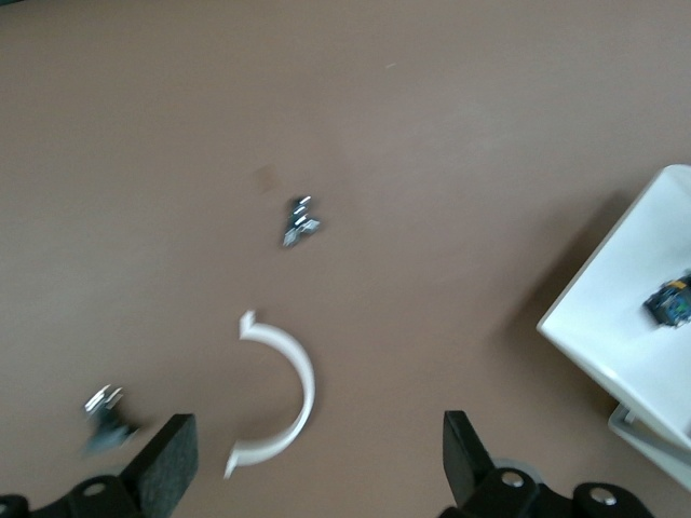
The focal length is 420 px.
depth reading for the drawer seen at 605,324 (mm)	542
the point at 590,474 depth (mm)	572
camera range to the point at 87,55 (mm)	494
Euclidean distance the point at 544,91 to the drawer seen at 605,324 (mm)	318
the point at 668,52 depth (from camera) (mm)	570
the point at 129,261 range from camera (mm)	504
